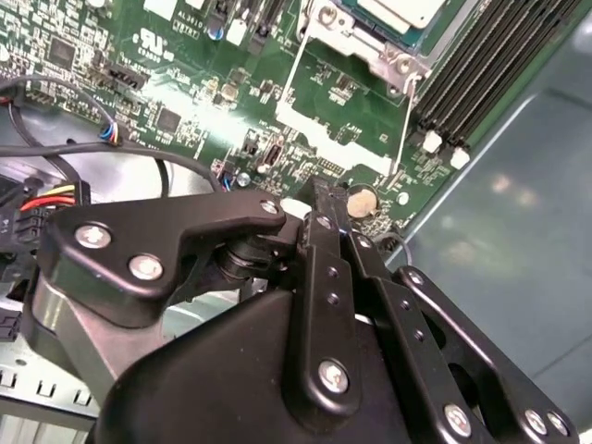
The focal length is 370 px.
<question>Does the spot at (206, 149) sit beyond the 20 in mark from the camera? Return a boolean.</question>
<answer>false</answer>
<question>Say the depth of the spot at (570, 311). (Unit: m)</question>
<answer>Approximately 0.135 m.</answer>
